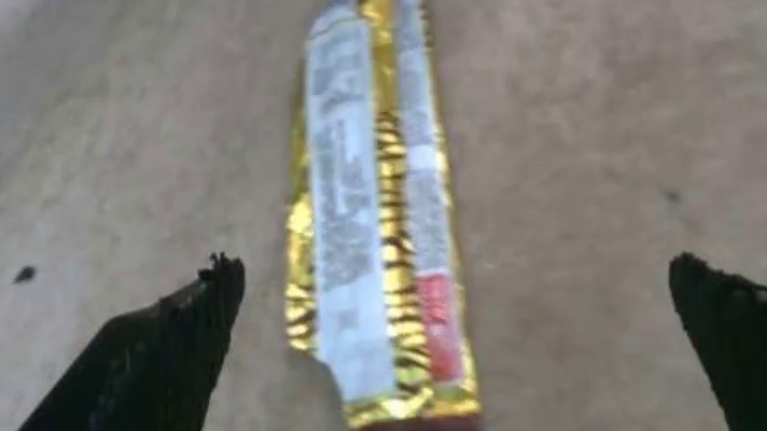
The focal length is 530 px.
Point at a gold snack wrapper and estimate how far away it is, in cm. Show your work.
Position in the image: (379, 202)
Opposite edges: (293, 191), (450, 170)
Apparent size = √((450 − 293)² + (191 − 170)²) = 158 px
Actual size ≈ 7.3 cm
Distance from the camera = focal length × actual size / apparent size = 530 × 7.3 / 158 = 24.5 cm
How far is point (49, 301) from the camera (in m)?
0.284
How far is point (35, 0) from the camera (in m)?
0.367
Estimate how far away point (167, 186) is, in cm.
28.4
